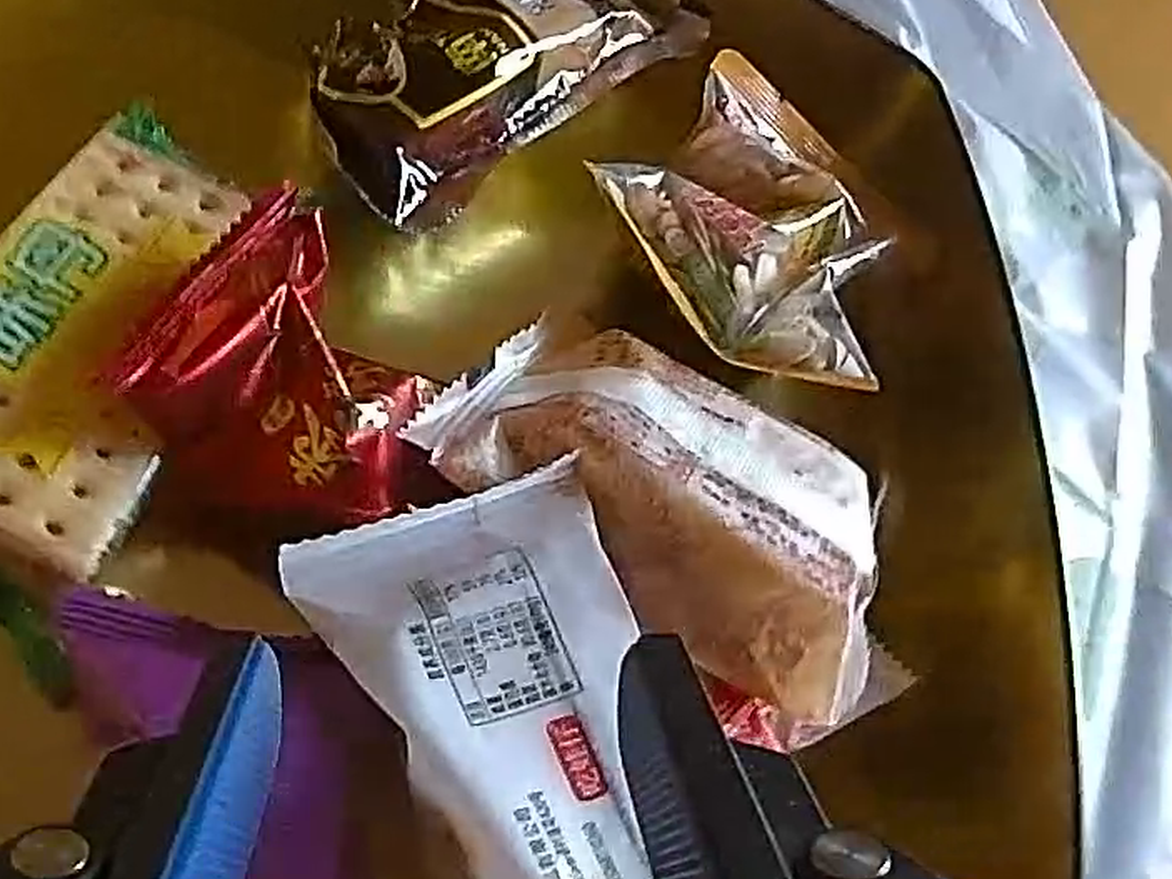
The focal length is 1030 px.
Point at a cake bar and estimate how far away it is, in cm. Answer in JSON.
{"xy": [706, 506], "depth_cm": 15.6}
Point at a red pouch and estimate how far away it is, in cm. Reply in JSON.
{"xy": [272, 389], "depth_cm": 16.3}
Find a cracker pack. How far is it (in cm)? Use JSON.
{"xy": [22, 372], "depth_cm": 15.8}
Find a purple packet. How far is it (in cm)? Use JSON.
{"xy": [305, 856], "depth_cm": 12.4}
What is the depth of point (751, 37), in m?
0.274
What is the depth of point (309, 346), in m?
0.160
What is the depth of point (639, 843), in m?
0.128
